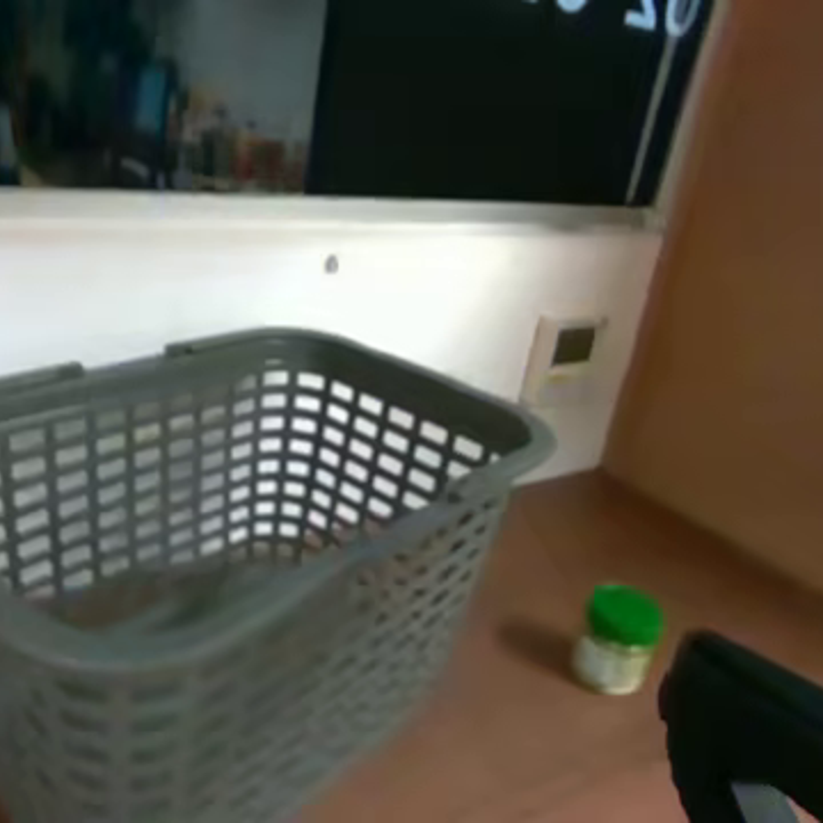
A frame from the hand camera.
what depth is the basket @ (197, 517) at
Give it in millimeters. 692 mm
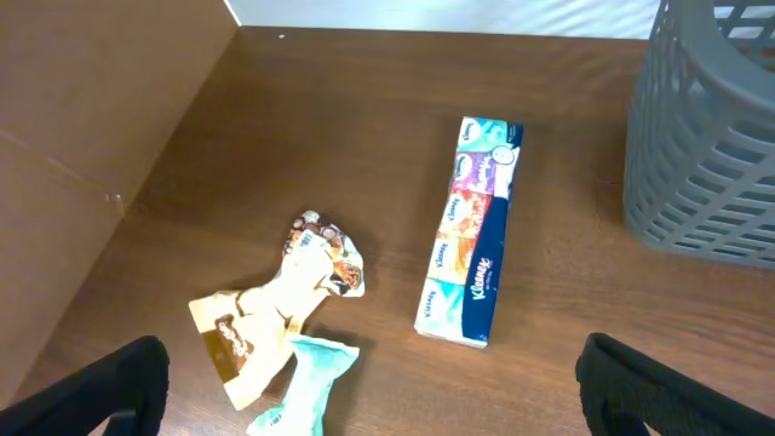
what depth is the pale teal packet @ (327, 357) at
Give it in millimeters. 429 mm
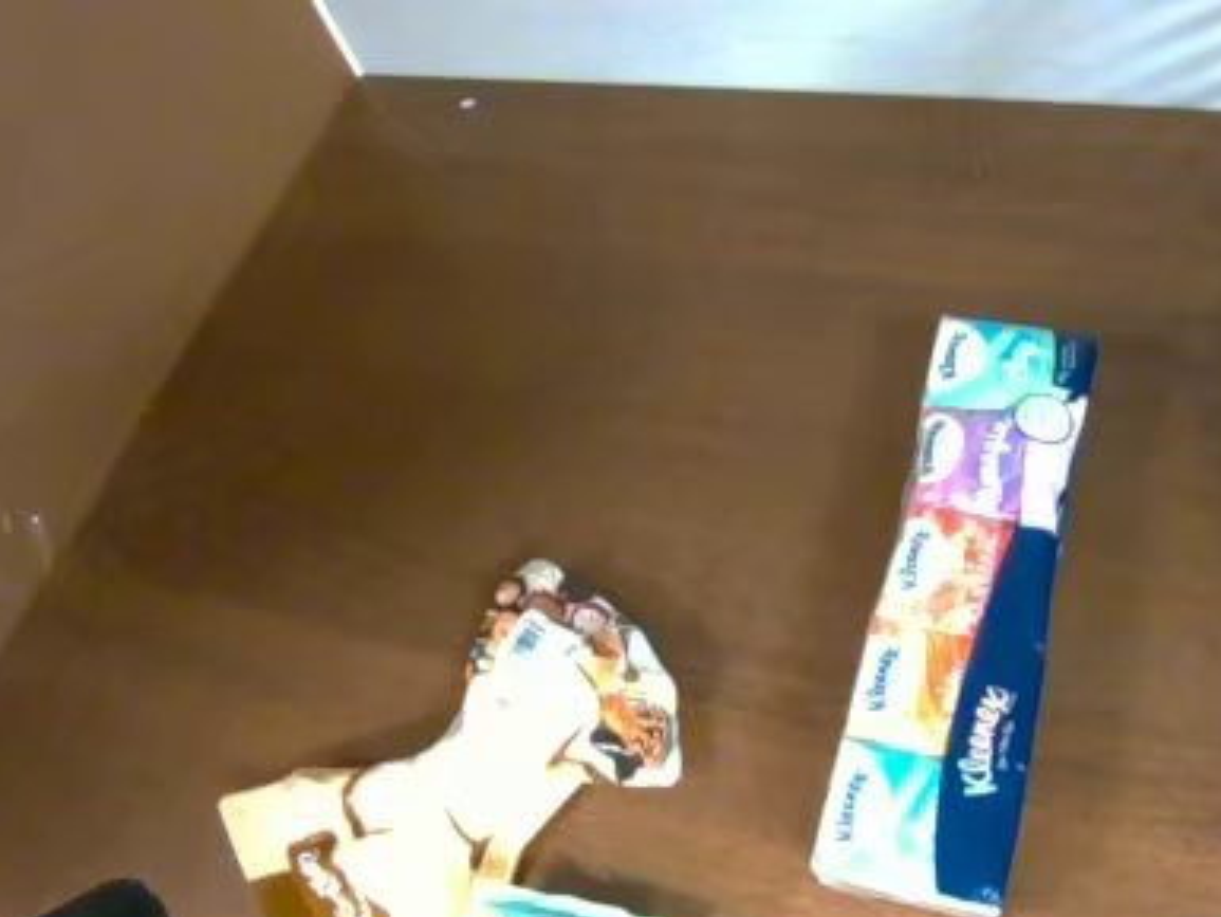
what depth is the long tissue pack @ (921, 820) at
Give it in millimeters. 395 mm
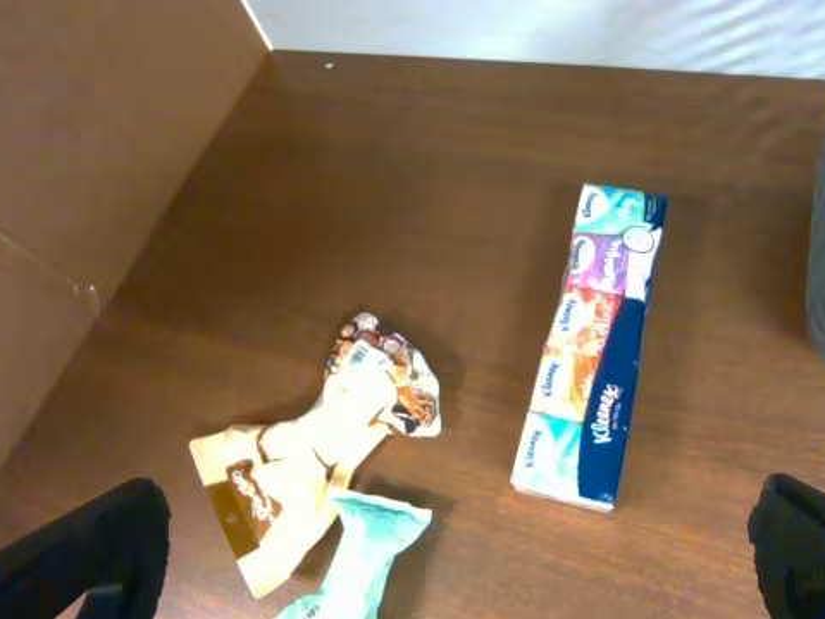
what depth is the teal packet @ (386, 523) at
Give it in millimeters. 429 mm
